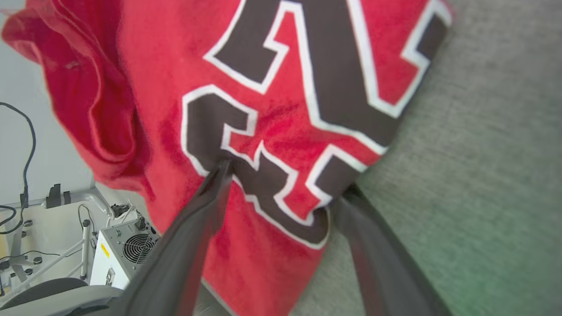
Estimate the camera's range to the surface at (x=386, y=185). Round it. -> 0.08 metres
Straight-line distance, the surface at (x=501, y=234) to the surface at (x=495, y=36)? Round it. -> 0.05 metres
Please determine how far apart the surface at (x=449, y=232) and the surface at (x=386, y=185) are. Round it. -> 0.02 metres
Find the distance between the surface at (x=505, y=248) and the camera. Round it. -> 0.06 metres
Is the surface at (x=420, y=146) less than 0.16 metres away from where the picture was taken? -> yes
